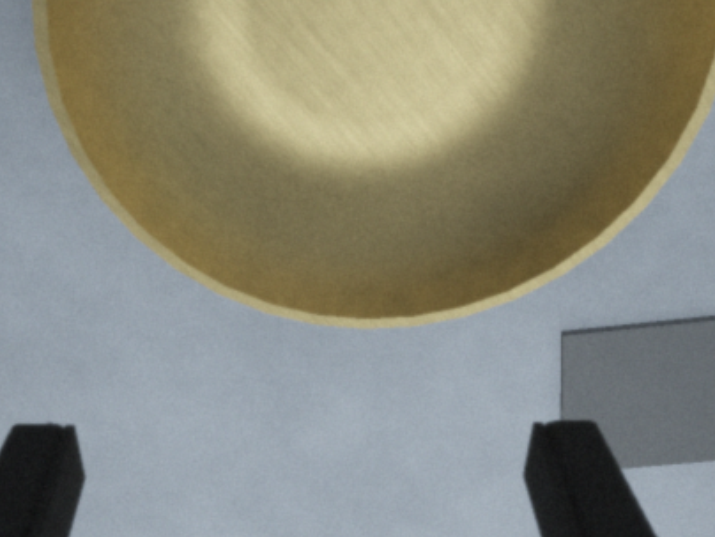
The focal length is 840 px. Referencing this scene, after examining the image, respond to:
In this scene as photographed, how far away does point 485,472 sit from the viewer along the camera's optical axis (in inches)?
11.46

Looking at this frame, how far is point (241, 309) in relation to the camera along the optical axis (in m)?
0.25

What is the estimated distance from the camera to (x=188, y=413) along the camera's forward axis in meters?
0.27

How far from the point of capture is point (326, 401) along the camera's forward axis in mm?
271

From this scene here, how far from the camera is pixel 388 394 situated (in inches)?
10.65

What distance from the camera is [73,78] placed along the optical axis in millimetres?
178

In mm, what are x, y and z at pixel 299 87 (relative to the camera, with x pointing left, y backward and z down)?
(15, -208, -46)

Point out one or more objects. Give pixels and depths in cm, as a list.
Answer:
- bowl [384, 36]: 20.2 cm
- tile [666, 387]: 26.9 cm

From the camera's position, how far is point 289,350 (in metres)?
0.26

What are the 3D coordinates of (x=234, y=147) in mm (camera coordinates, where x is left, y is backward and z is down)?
(32, -211, -31)

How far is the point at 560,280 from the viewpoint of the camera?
0.25 m
